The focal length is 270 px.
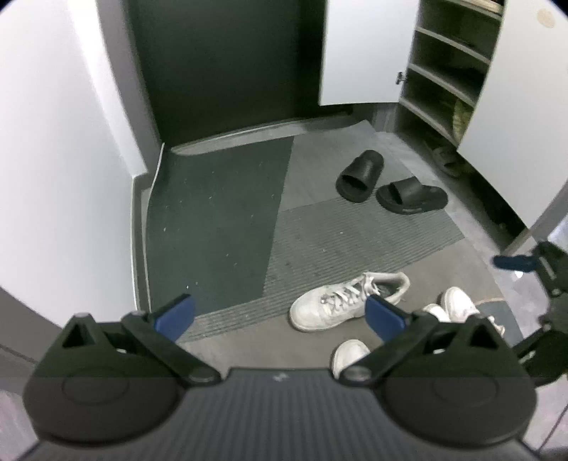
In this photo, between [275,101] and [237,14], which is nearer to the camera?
[237,14]

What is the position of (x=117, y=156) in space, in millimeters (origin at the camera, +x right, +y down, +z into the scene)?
(-520, -246, 691)

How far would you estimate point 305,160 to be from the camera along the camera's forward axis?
95.3 centimetres

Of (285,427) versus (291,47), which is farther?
(291,47)

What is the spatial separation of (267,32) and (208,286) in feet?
2.954

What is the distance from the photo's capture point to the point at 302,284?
66.9cm

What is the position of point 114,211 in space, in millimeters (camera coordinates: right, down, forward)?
(-434, -60, 583)

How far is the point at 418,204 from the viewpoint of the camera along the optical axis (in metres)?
0.798

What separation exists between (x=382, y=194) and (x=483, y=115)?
0.464 metres

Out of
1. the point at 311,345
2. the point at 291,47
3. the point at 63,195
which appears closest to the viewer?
the point at 63,195

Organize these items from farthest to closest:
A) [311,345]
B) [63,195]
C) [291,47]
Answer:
[291,47]
[311,345]
[63,195]

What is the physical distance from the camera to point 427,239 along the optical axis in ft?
2.461

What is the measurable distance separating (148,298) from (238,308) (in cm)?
24.2

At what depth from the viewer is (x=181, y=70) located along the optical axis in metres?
0.774

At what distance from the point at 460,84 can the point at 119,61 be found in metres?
1.169

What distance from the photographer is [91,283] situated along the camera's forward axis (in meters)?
0.373

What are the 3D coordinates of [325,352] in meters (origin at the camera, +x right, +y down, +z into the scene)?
(0.100, 0.273, 0.565)

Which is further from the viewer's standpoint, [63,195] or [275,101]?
[275,101]

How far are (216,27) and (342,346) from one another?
3.447 feet

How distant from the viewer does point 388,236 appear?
2.481 ft

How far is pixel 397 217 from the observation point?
799mm

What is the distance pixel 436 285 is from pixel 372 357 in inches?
28.58

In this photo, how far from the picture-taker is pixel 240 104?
3.197ft
